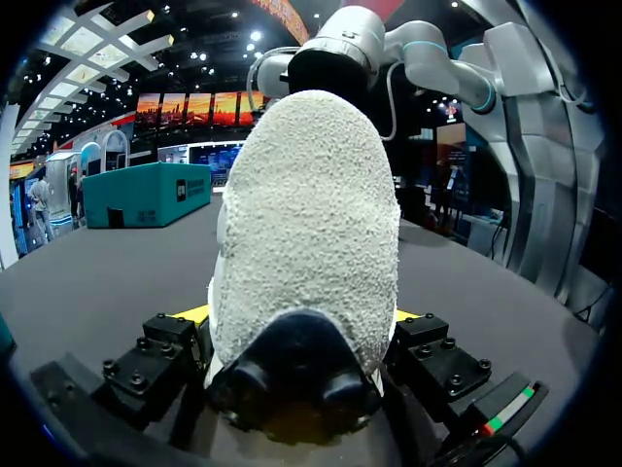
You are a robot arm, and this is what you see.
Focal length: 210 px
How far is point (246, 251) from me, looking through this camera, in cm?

6.1 centimeters

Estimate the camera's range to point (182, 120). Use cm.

398.1 centimeters

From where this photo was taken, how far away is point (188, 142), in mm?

4225 millimeters

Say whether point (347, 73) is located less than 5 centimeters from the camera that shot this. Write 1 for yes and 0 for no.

0

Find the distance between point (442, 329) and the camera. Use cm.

6.3 centimeters

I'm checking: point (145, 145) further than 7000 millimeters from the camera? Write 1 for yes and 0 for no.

0

